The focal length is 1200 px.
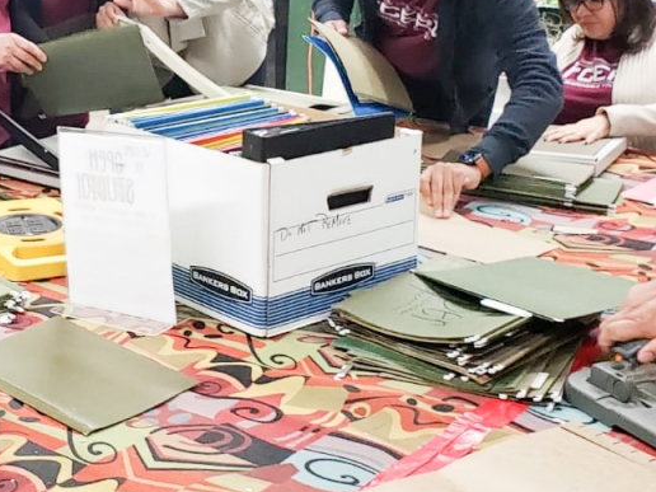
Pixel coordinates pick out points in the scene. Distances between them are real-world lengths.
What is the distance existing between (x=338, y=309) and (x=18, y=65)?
106cm

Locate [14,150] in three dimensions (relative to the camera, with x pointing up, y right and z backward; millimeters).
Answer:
(178, -590, -2216)

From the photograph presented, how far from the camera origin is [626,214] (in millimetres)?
2198

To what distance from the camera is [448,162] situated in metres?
2.22

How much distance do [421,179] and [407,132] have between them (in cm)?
45

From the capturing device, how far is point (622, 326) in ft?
5.07

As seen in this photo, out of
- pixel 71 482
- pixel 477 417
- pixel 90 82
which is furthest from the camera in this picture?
pixel 90 82

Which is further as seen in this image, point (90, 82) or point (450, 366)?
point (90, 82)

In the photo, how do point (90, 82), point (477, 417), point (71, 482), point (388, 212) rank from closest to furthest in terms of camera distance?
point (71, 482) < point (477, 417) < point (388, 212) < point (90, 82)

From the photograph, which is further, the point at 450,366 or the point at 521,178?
the point at 521,178

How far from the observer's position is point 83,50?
221 centimetres

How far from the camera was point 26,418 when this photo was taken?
130cm

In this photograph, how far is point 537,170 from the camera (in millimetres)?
2267

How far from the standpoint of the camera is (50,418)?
1.30m

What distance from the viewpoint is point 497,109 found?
9.18 ft

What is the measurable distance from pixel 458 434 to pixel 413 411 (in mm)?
66

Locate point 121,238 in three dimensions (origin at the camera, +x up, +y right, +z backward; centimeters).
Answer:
(1, -27, -156)

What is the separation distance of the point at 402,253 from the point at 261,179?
12.0 inches

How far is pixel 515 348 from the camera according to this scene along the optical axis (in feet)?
4.91

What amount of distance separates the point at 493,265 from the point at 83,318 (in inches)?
22.6

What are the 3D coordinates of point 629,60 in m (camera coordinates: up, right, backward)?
(0.47, 0.75, -3.10)

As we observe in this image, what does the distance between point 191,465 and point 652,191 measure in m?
1.38

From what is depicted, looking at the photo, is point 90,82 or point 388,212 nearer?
point 388,212
